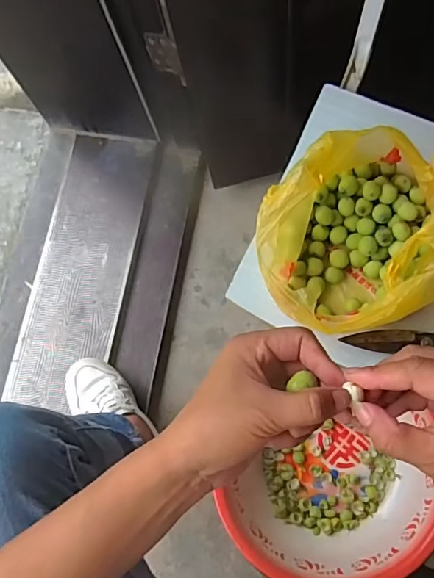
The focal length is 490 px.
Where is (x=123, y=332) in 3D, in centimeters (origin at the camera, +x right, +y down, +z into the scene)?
(-15.8, 7.8, 88.4)

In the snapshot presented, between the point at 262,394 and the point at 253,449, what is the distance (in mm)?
33

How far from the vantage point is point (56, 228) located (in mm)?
959

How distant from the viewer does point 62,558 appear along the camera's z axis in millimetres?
292

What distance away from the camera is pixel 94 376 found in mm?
815

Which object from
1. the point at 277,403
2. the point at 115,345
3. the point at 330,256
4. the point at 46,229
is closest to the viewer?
the point at 277,403

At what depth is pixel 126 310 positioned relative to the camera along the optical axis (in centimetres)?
89.7

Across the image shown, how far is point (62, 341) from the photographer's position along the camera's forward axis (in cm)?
89.0

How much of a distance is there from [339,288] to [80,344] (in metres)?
0.54

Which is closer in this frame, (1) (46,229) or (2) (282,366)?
(2) (282,366)

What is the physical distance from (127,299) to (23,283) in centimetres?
19.3

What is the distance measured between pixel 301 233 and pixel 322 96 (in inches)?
7.77

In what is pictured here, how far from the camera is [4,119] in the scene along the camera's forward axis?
3.735ft

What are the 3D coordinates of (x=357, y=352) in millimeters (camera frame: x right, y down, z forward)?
(140, 63, 468)

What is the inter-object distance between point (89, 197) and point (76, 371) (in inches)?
13.28

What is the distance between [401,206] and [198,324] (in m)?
0.50

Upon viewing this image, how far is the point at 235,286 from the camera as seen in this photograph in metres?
0.52

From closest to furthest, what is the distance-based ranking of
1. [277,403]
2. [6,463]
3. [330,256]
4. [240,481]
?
[277,403], [6,463], [330,256], [240,481]

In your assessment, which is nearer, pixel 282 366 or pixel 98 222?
pixel 282 366

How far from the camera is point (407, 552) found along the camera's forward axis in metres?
0.65

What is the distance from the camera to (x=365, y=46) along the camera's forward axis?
0.57 metres

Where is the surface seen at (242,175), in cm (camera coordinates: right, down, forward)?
(5.2, -21.0, 93.1)

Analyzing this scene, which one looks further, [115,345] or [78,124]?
[78,124]
